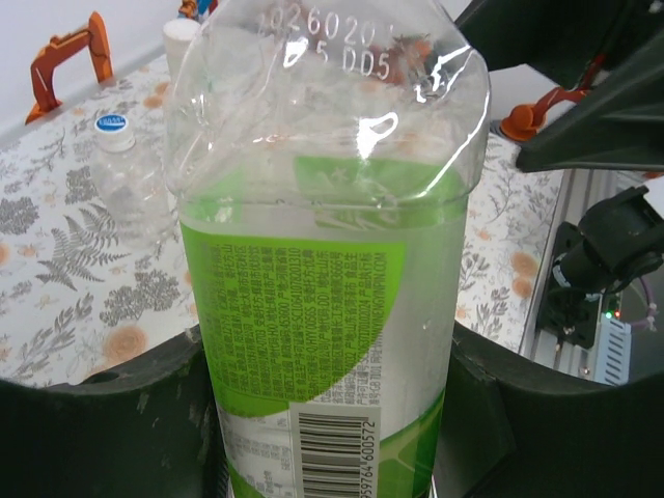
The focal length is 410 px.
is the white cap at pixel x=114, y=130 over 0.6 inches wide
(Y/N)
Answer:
Y
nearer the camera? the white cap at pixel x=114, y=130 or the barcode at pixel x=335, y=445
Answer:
the barcode
